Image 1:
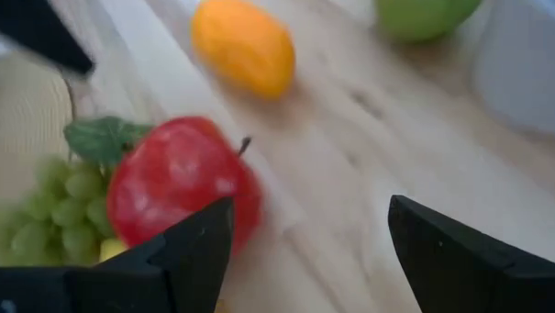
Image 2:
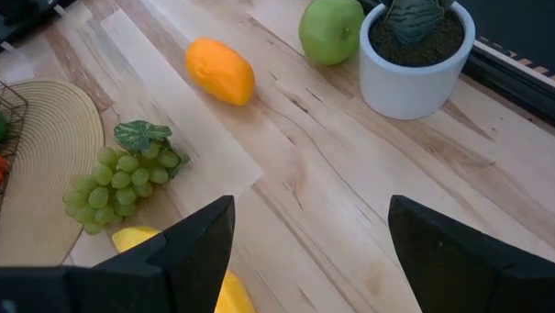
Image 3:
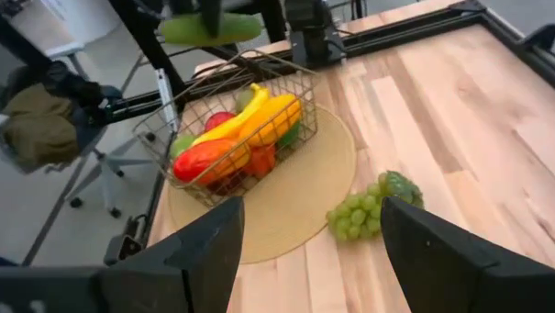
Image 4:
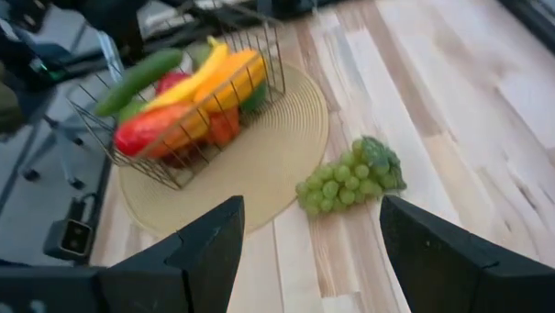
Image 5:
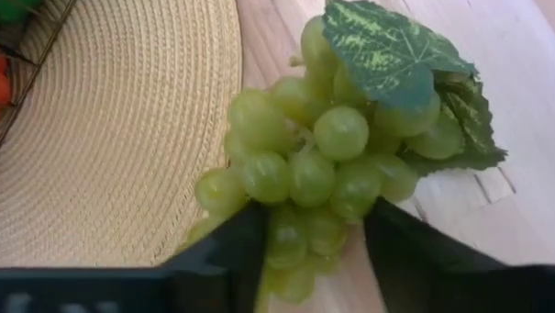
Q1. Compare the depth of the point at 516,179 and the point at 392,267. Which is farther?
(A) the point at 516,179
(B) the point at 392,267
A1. (A)

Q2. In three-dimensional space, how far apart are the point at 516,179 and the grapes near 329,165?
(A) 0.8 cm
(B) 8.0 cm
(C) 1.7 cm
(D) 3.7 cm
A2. (B)

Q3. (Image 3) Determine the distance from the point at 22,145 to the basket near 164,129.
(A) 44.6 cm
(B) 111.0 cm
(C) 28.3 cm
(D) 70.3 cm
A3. (B)

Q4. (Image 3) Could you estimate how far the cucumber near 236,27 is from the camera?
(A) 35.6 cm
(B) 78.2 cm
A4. (A)

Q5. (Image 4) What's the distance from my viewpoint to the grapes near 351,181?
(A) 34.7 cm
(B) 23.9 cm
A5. (A)

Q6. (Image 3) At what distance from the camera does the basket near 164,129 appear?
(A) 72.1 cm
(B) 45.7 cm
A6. (A)

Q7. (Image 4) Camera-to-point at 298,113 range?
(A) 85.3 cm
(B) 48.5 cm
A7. (B)

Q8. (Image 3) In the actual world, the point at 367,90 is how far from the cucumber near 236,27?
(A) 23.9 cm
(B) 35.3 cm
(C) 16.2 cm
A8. (B)

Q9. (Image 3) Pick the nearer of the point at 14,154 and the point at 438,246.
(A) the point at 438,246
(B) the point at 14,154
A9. (A)

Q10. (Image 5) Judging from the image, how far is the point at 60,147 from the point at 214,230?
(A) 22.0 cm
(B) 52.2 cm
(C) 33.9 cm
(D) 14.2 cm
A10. (D)

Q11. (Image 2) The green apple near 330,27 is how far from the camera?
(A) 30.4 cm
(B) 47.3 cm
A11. (A)

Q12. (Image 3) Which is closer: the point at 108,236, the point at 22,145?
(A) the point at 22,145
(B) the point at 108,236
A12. (A)

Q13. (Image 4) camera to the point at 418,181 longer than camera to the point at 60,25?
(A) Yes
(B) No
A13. (B)

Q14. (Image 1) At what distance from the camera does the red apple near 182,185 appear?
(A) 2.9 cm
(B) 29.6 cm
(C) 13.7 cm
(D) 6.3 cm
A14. (C)

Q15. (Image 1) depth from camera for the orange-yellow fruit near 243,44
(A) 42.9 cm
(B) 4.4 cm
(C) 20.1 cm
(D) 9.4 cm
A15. (C)

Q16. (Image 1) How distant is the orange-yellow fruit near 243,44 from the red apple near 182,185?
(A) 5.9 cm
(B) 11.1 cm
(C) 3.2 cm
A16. (B)

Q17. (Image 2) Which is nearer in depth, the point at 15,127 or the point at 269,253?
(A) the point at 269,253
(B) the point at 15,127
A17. (A)

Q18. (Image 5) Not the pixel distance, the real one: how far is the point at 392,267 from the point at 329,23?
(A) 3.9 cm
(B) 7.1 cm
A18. (B)

